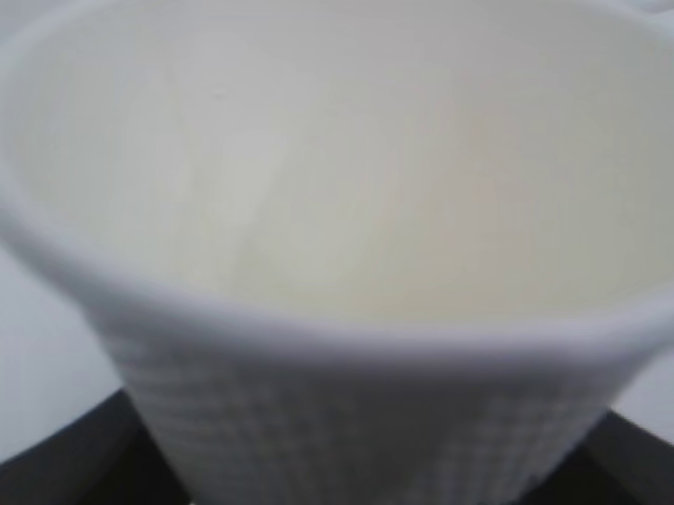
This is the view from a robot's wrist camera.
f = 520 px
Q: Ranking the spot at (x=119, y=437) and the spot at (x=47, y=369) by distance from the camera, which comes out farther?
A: The spot at (x=47, y=369)
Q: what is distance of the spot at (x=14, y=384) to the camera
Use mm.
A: 160 mm
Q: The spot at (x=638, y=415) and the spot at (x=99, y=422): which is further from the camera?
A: The spot at (x=638, y=415)
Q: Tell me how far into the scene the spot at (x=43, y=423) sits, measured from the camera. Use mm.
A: 151 mm
